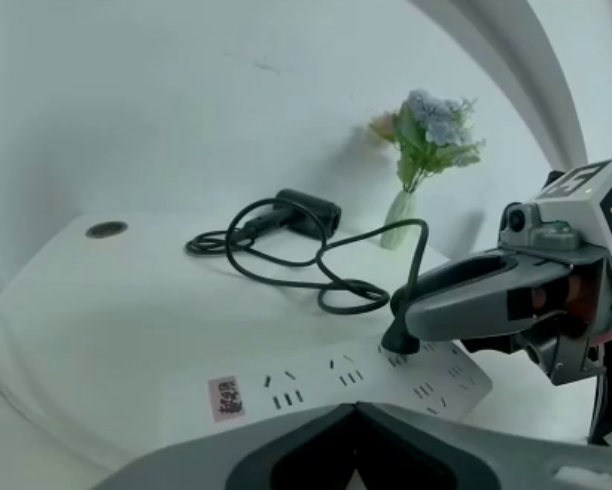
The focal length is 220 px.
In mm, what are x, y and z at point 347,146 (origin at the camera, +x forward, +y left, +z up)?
(504, -88, 228)

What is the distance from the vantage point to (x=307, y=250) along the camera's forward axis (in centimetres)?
38.5

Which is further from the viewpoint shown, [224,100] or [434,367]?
[224,100]

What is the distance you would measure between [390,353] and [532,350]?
11.5 cm

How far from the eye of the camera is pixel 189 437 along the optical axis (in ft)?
0.336

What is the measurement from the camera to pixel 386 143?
1.728 feet

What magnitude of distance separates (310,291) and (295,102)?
383 millimetres

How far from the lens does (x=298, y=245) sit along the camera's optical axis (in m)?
0.402

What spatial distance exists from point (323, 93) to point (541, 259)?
49.1cm

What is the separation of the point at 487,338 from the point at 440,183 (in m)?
0.641

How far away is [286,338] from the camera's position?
0.634 ft

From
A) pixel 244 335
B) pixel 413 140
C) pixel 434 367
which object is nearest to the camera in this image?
pixel 434 367

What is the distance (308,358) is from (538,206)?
205mm

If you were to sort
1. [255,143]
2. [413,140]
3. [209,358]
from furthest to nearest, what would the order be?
1. [255,143]
2. [413,140]
3. [209,358]

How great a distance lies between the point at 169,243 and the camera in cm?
32.7

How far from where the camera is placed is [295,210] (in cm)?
43.1

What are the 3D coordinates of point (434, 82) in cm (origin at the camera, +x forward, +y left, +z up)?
(49.1, -31.1, 45.5)

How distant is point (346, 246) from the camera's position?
0.442 metres

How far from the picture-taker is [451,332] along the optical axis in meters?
0.102

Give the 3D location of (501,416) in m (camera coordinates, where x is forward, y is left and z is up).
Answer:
(0.119, -0.176, -0.156)

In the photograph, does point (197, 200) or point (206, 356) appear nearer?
point (206, 356)

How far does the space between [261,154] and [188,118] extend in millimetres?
153

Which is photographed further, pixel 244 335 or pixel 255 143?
pixel 255 143
